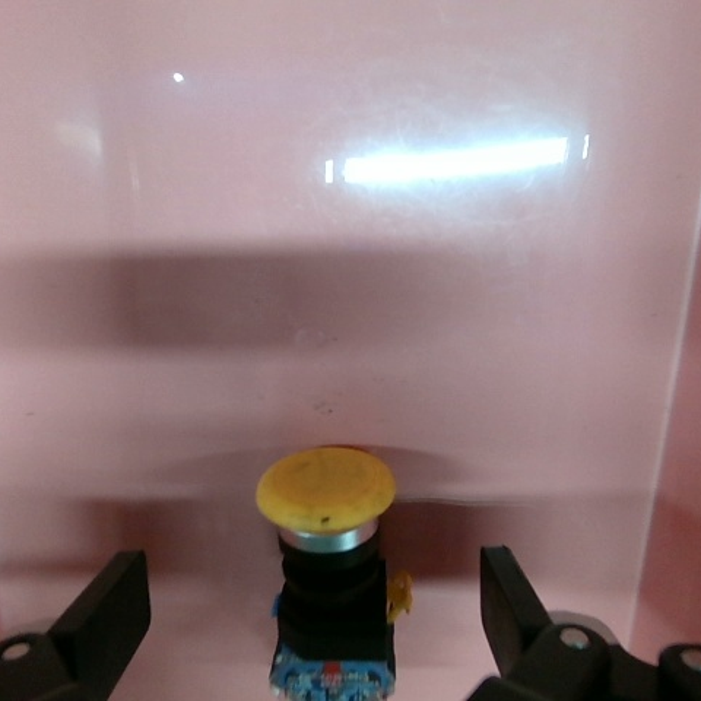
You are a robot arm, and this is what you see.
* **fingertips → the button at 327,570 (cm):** 1.1
